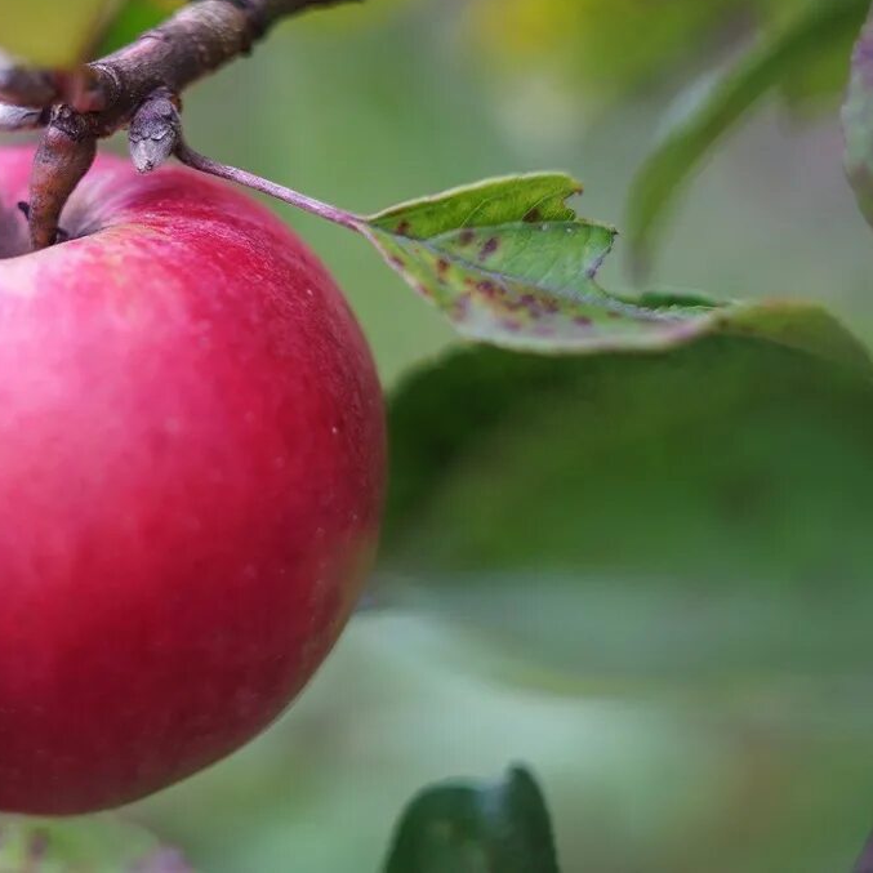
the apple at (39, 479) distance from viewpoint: 0.221 meters
